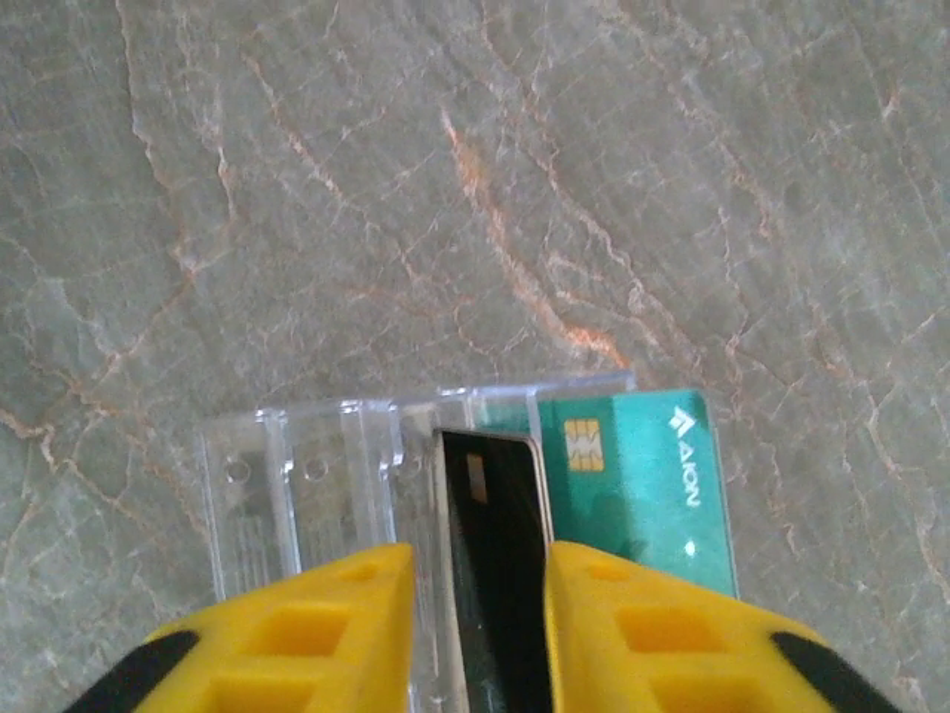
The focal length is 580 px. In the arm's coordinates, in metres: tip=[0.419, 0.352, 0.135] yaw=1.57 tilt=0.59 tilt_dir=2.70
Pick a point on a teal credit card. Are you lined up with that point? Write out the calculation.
Teal credit card: at (631, 459)
Going straight down, the gripper lands at: (394, 478)
Gap right in the picture ≈ 0.034 m
Gap up in the picture ≈ 0.016 m
Picture right, in the arm's axes = (cos(yaw), sin(yaw)) = (cos(1.57), sin(1.57)) = (0.001, 1.000)
Picture up, in the arm's axes = (-sin(yaw), cos(yaw)) = (-1.000, 0.001)
Move = gap right · picture right + gap up · picture up = 0.034 · (0.001, 1.000) + 0.016 · (-1.000, 0.001) = (-0.016, 0.034) m
Goal = tip + move = (0.419, 0.352) + (-0.016, 0.034) = (0.403, 0.386) m
Length of the move = √((-0.016)² + 0.034²) = 0.038 m
Lined up (within 0.02 m)? 0.038 ≥ 0.02, so no
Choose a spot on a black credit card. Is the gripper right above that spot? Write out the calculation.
Black credit card: at (493, 486)
Going straight down, the gripper lands at: (394, 478)
Gap right in the picture ≈ 0.012 m
Gap up in the picture ≈ 0.008 m
Picture right, in the arm's axes = (cos(yaw), sin(yaw)) = (cos(1.57), sin(1.57)) = (0.001, 1.000)
Picture up, in the arm's axes = (-sin(yaw), cos(yaw)) = (-1.000, 0.001)
Move = gap right · picture right + gap up · picture up = 0.012 · (0.001, 1.000) + 0.008 · (-1.000, 0.001) = (-0.008, 0.012) m
Goal = tip + move = (0.419, 0.352) + (-0.008, 0.012) = (0.411, 0.364) m
Length of the move = √((-0.008)² + 0.012²) = 0.014 m
Lined up (within 0.02 m)? 0.014 < 0.02, so yes
